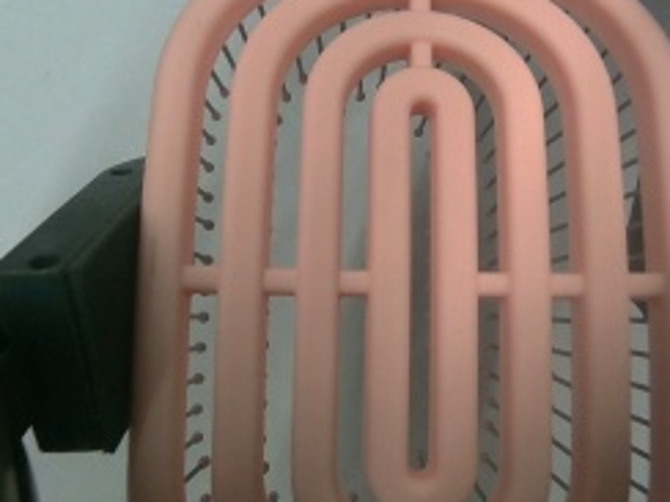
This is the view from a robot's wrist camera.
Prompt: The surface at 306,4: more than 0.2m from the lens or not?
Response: no

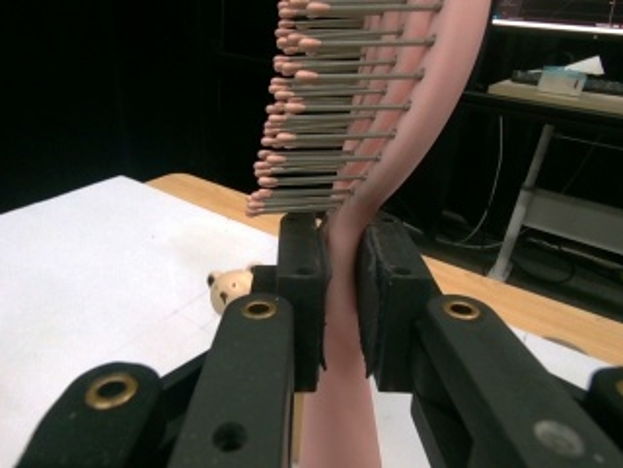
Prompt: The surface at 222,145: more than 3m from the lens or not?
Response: no

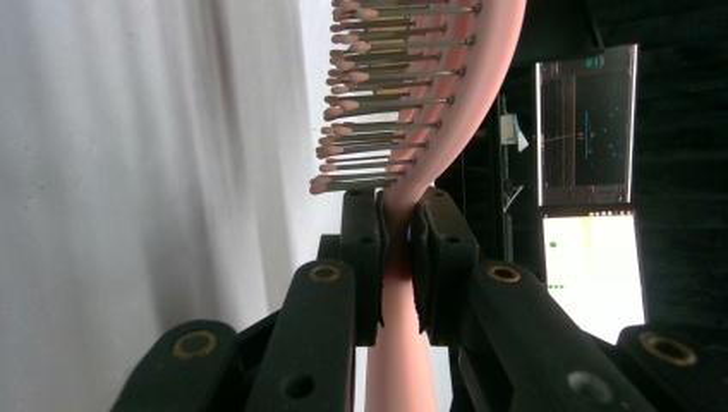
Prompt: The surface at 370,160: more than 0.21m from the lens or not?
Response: no

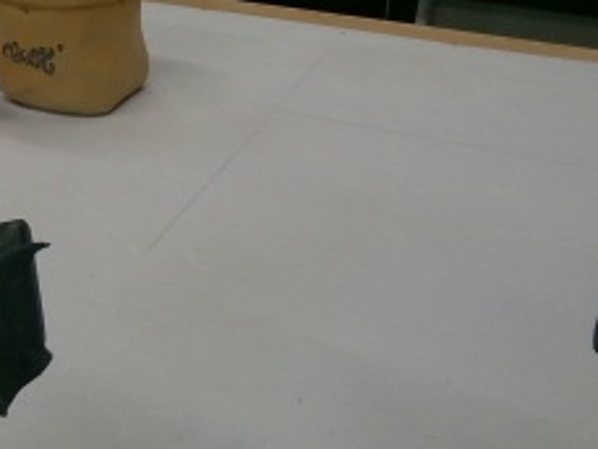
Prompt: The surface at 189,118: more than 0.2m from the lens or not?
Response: yes

